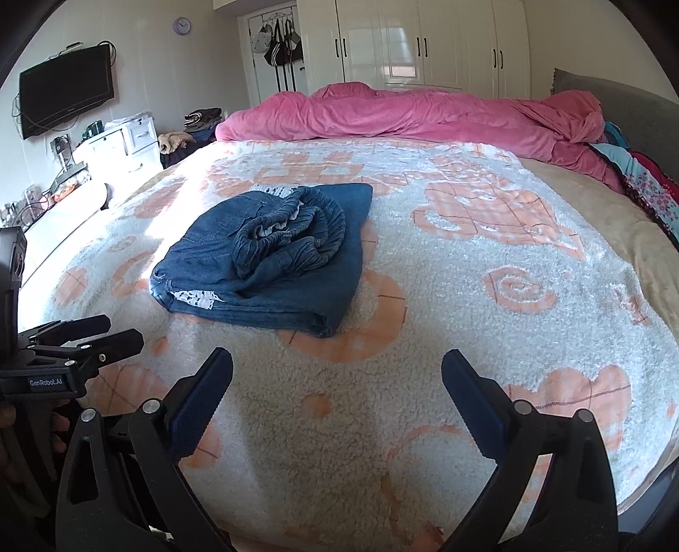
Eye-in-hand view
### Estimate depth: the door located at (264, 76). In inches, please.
roughly 99.8 in

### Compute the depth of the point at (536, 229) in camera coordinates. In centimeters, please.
roughly 26.0 cm

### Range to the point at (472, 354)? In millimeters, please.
roughly 151 mm

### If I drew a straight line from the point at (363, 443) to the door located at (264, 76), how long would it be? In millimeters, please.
roughly 3774 mm

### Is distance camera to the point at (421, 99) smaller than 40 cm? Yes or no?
no

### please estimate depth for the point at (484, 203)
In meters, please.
roughly 0.322 m

